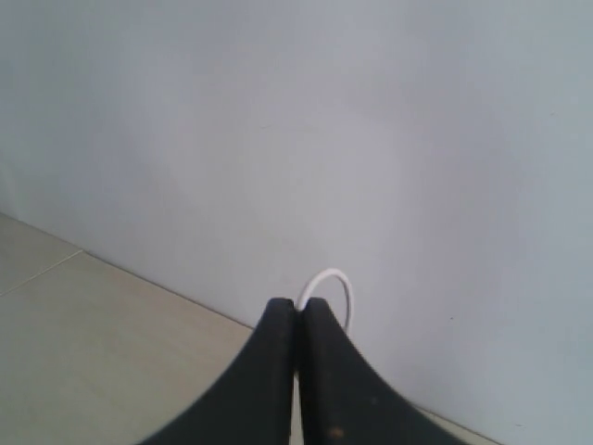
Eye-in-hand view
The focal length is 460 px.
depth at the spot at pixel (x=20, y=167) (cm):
100.7
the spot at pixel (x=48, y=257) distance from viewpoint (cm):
98.2
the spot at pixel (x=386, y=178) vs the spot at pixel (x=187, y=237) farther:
spot at pixel (x=187, y=237)
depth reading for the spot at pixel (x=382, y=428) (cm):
6.4
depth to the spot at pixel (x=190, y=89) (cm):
60.9
